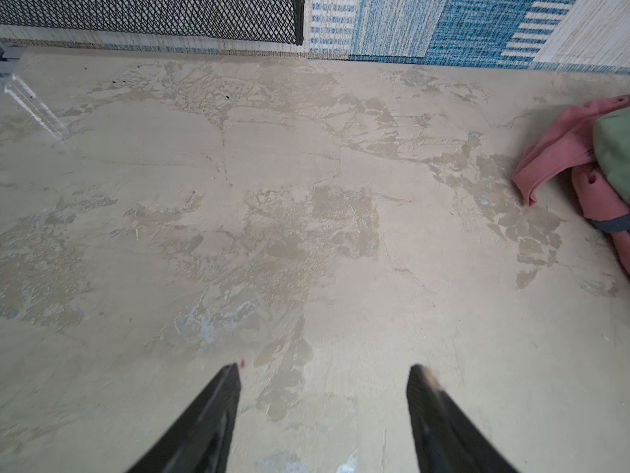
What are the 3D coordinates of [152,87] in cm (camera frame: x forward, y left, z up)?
(34.2, 20.8, 17.9)

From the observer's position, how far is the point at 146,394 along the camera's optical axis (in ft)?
0.69

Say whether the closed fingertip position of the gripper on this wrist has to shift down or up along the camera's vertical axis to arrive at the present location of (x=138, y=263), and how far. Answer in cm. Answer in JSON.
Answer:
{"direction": "up", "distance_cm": 2.6}

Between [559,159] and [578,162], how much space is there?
1.9 cm

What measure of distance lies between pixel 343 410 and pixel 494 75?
50.9 centimetres

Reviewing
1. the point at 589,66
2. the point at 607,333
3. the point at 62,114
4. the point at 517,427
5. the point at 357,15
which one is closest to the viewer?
the point at 517,427

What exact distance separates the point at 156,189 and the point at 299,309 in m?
0.19

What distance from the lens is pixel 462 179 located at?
32.2cm

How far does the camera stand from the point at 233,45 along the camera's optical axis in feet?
1.27

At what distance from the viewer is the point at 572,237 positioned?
0.30m

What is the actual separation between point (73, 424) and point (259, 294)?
0.497 feet

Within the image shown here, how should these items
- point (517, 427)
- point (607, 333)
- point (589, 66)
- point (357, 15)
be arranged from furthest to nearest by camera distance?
point (589, 66), point (357, 15), point (607, 333), point (517, 427)

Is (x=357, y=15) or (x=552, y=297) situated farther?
(x=357, y=15)

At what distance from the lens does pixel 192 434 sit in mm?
66

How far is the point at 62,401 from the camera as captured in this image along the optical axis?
0.666 feet

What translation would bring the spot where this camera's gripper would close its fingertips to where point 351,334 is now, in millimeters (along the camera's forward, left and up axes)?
(143, -30, -33)

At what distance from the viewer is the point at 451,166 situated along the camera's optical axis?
0.33 meters

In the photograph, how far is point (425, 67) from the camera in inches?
16.15

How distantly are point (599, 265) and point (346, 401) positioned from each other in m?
0.32

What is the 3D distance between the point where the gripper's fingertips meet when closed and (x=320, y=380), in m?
0.14

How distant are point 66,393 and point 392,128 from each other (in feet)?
1.32

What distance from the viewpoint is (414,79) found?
1.294ft

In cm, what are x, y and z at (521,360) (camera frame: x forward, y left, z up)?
(24.0, -19.0, -10.6)

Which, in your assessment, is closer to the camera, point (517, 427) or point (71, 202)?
point (517, 427)

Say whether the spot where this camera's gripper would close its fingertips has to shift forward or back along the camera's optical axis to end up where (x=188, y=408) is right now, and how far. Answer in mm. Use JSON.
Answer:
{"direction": "back", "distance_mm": 22}

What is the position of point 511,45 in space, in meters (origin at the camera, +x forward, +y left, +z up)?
(0.432, -0.336, 0.305)
